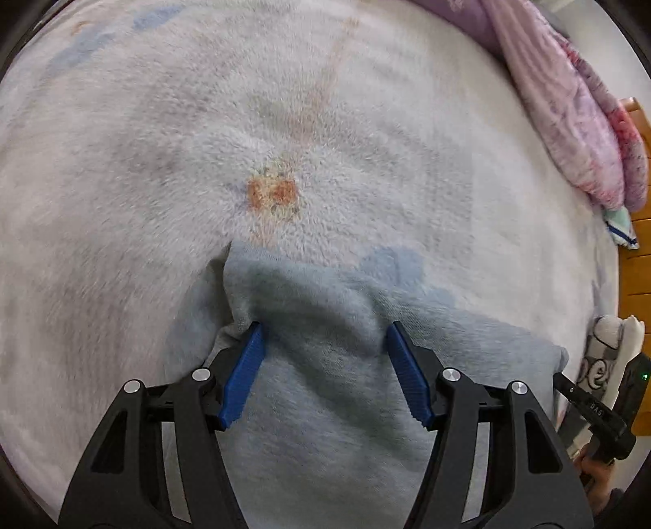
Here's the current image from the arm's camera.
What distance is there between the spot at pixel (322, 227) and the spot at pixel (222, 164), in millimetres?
73 mm
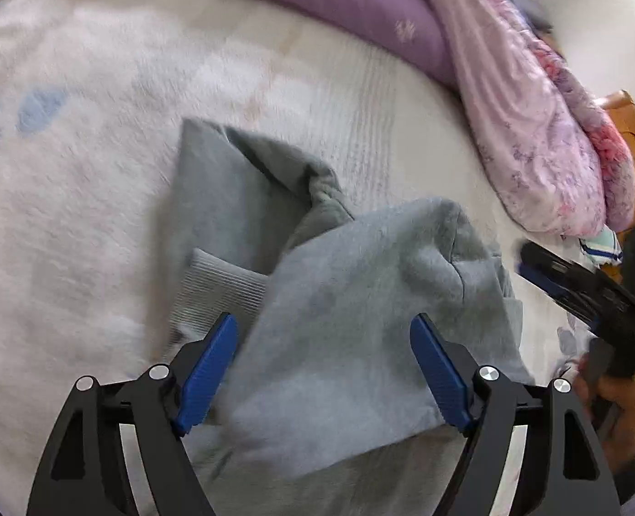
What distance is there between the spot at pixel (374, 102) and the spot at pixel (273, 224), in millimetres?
209 mm
